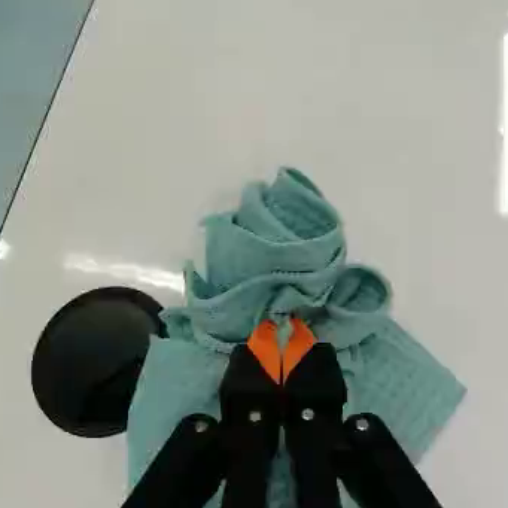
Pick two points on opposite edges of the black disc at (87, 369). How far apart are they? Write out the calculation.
Actual size: about 8.9 cm
Edges: (62, 429), (122, 286)
Apparent size = sqrt((122 - 62)^2 + (429 - 286)^2) = 155 px
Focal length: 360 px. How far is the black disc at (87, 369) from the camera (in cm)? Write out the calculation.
Depth = focal length * actual size / apparent size = 360 * 8.9 / 155 = 20.7 cm
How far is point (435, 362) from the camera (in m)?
0.201
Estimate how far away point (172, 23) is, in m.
0.291
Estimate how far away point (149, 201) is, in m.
0.246
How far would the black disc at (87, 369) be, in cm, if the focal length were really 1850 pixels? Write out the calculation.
Depth = focal length * actual size / apparent size = 1850 * 8.9 / 155 = 106.2 cm
